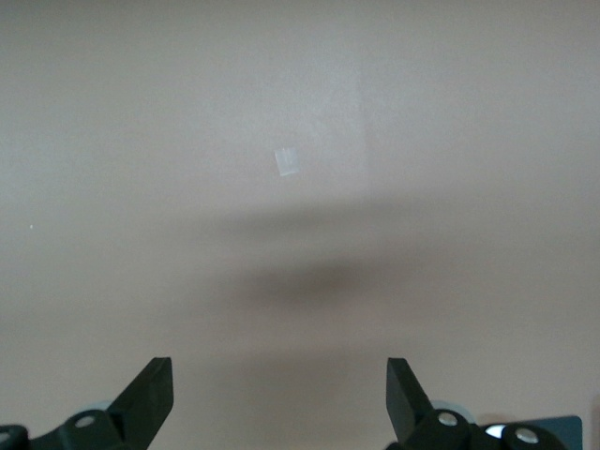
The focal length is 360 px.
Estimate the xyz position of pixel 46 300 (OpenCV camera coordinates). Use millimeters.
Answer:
(-333, 93, 467)

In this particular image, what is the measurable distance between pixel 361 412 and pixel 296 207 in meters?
0.289

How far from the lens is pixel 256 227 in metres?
0.440

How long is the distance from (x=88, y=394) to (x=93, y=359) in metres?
0.053

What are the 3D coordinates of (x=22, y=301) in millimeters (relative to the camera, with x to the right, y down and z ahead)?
(-366, 94, 469)

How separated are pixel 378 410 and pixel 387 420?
0.067 ft

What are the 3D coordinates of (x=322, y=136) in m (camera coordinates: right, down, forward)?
(0.022, -0.106, 0.417)

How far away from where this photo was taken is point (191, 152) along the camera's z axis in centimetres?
42.5

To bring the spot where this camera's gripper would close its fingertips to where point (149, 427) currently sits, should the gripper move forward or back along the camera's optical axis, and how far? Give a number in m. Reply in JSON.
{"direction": "back", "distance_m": 0.037}

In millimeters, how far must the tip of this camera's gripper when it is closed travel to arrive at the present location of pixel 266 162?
298

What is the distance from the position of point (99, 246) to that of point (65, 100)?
6.88 inches

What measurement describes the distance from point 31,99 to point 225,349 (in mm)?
377

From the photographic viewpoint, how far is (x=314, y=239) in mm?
441

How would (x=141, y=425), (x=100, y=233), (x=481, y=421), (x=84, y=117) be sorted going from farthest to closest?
(x=481, y=421)
(x=100, y=233)
(x=84, y=117)
(x=141, y=425)

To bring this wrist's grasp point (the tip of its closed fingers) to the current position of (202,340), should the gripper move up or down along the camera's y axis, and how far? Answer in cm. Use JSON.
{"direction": "down", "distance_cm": 8.3}

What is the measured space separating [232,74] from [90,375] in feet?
1.413

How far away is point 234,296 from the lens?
0.458 metres

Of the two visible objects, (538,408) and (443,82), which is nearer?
(443,82)

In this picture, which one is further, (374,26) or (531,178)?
(531,178)

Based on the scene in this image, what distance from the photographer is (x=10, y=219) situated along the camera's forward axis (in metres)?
0.447

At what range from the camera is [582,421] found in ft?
1.568

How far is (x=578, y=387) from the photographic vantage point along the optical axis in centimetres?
46.9

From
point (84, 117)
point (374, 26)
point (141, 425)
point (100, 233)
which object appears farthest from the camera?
point (100, 233)

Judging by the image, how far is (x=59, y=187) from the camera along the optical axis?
0.438 m

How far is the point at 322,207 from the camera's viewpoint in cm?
43.3

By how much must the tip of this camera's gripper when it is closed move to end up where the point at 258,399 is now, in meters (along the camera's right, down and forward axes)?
(-0.049, 0.166, 0.319)
